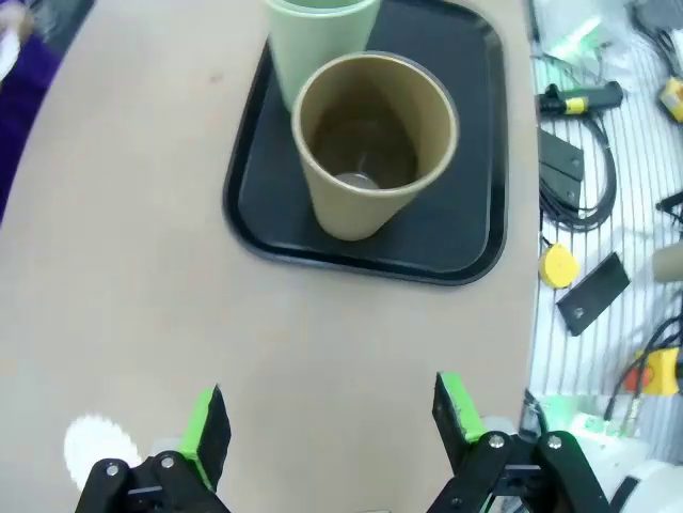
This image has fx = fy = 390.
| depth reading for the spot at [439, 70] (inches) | 14.5 |
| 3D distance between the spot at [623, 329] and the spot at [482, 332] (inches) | 14.5 |
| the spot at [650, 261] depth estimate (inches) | 20.4 |
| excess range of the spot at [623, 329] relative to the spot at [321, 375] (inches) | 6.9 |
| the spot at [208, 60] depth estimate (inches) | 14.1 |
